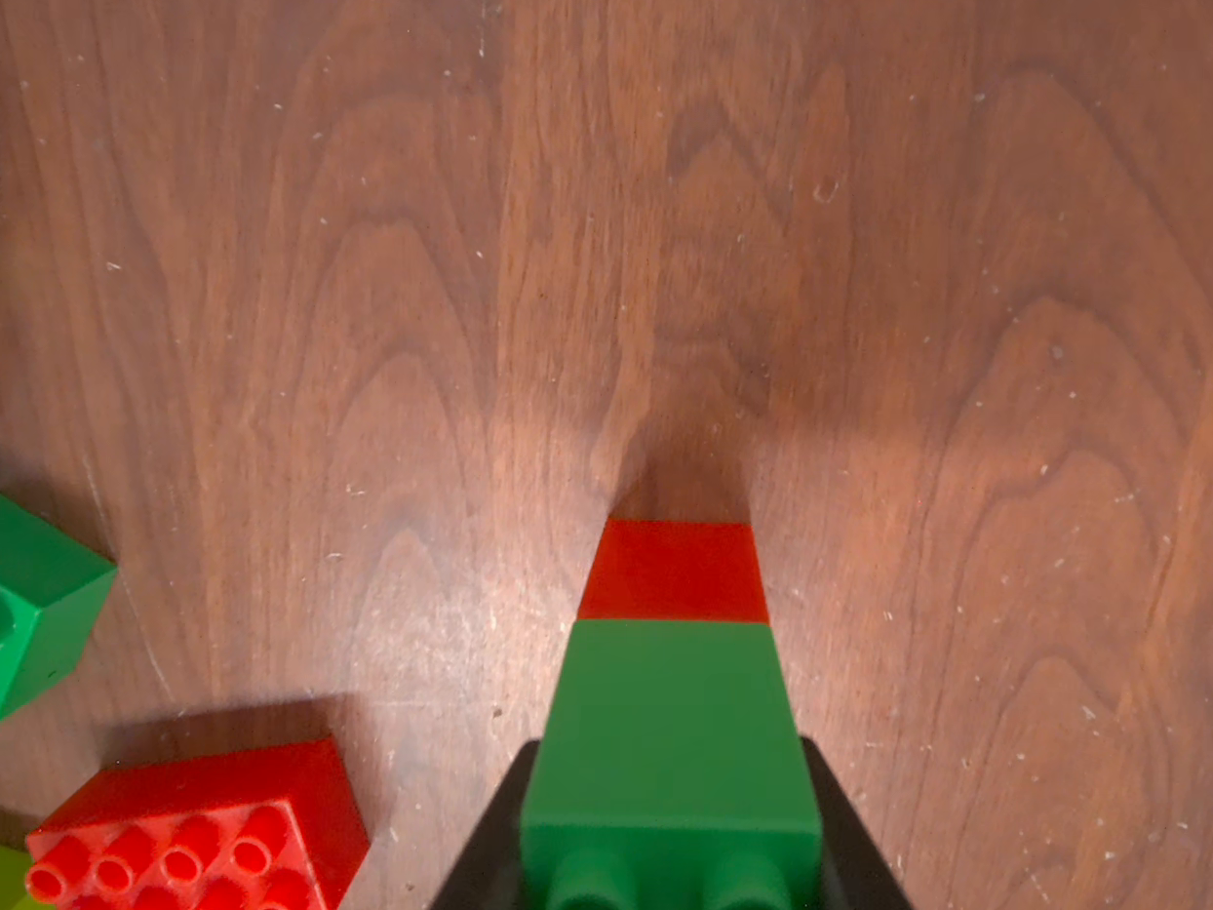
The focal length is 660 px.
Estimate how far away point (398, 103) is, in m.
0.127
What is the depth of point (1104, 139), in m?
0.127
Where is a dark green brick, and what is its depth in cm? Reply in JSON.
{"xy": [668, 809], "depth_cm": 6.6}
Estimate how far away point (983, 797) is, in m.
0.158
